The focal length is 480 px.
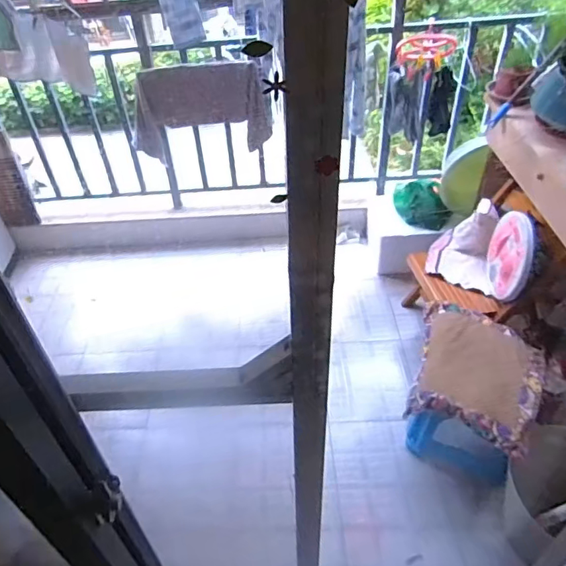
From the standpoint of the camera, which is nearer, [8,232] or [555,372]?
[555,372]

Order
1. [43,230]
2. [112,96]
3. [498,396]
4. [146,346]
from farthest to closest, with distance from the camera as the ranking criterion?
[43,230] → [146,346] → [112,96] → [498,396]

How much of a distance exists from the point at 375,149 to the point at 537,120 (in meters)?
0.75

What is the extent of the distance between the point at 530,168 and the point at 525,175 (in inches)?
1.36

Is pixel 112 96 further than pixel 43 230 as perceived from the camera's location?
No

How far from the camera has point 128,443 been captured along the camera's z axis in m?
1.80

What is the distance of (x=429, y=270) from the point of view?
1.81 m

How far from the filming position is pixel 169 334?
219.3cm

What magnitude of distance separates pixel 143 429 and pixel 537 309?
143.9 centimetres

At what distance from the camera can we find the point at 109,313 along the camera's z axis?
2.32m

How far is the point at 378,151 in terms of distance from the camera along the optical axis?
218.0 cm

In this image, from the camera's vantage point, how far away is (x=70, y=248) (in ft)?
8.32

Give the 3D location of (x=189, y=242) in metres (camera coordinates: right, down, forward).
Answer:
(-0.515, -0.232, 2.583)

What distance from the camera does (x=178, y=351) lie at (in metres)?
2.13

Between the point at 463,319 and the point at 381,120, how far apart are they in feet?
3.10

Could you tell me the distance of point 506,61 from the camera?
1.89 meters

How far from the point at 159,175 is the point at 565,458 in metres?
1.89

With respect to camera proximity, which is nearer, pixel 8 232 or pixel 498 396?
pixel 498 396

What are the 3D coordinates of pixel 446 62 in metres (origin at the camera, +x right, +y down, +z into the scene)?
(0.646, -0.879, 1.833)

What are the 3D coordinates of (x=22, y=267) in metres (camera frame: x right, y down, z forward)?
(-1.437, -0.094, 2.549)

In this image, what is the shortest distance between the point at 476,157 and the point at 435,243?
38.1 cm

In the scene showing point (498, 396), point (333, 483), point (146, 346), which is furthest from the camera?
point (146, 346)

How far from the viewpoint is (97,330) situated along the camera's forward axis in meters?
2.32
